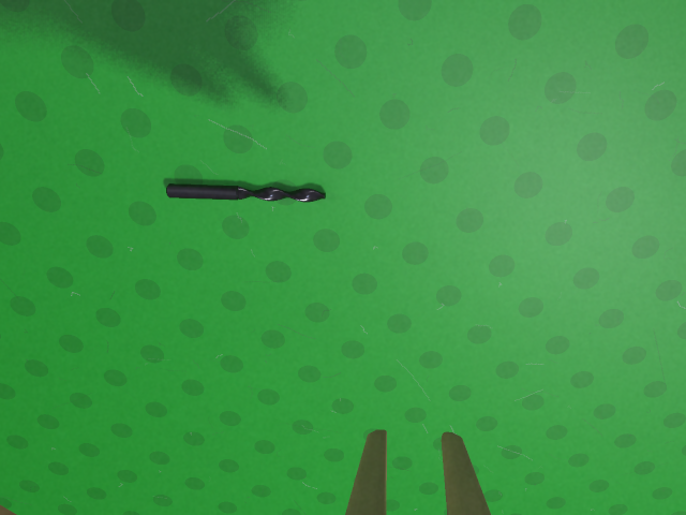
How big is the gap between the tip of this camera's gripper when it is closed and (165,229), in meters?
0.159

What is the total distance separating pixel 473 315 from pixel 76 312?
0.638 feet

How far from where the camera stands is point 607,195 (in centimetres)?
22.1

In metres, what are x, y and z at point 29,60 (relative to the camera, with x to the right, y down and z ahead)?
(-0.118, -0.074, 0.210)

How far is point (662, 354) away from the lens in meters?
0.262

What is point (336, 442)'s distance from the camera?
0.309 metres

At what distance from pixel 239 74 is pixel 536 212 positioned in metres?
0.135

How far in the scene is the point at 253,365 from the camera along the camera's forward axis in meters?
0.282

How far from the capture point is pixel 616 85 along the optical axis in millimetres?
198

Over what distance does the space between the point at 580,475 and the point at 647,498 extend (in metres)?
0.050

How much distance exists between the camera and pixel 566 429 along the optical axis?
29.3cm

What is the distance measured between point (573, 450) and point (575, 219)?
151mm

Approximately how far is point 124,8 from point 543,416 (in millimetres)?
275

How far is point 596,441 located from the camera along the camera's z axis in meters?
0.296

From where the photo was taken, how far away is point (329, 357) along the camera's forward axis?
276 millimetres

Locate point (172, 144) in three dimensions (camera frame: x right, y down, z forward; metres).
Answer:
(-0.069, -0.046, 0.223)

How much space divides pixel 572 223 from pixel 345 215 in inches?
3.93

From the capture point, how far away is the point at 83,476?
33.7 cm

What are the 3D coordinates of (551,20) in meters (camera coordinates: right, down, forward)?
(0.075, -0.085, 0.188)
